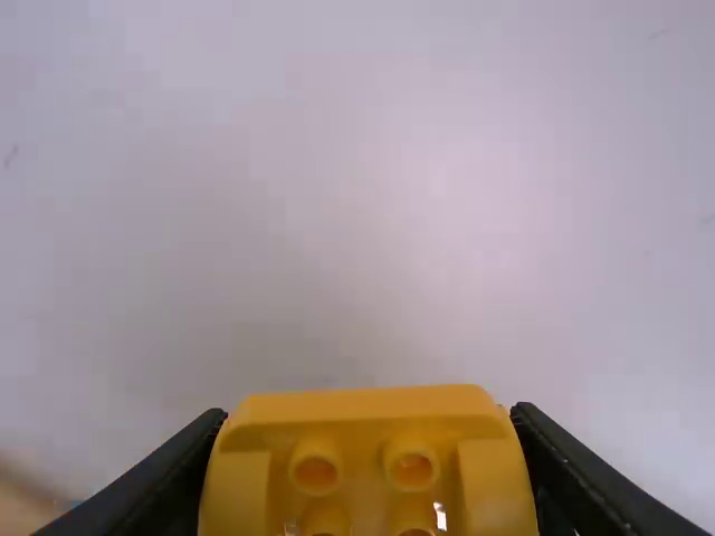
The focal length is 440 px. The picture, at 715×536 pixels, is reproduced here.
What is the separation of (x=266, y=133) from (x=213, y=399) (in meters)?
0.115

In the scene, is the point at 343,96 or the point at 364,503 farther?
the point at 343,96

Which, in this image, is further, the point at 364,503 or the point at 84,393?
the point at 84,393

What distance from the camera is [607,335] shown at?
18.7 centimetres

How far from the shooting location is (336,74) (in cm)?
17.5

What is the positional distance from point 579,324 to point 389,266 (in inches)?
3.37

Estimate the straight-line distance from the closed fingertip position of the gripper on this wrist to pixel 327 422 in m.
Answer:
0.023

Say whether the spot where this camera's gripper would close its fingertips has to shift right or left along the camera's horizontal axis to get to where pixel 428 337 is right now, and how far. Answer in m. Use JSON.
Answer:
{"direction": "right", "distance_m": 0.026}

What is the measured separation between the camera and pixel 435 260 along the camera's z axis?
0.183 metres

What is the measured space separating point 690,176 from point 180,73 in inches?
8.48

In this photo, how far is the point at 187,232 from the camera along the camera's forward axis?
18.1 centimetres

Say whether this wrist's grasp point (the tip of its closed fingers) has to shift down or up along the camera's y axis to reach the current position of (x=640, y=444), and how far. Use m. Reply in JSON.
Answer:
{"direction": "down", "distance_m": 0.043}

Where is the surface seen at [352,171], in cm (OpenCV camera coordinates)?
(-0.6, -4.1, 17.9)

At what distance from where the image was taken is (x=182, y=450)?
7.1 centimetres

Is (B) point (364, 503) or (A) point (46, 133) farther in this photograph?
(A) point (46, 133)

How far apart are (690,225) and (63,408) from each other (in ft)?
0.921

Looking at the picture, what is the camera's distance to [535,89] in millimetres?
177

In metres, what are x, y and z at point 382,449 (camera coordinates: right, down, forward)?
(0.003, 0.030, 0.075)

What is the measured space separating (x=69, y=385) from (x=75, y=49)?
0.140 meters

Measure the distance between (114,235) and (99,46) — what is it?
0.076 metres

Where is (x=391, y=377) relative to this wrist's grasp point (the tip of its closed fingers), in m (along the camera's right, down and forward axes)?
(0.010, 0.011, 0.093)

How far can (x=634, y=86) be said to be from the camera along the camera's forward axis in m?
0.177

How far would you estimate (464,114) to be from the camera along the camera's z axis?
17.8cm

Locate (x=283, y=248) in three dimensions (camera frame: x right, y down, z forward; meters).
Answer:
(-0.035, -0.010, 0.182)

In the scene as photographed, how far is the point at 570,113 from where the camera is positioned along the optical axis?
17.8cm
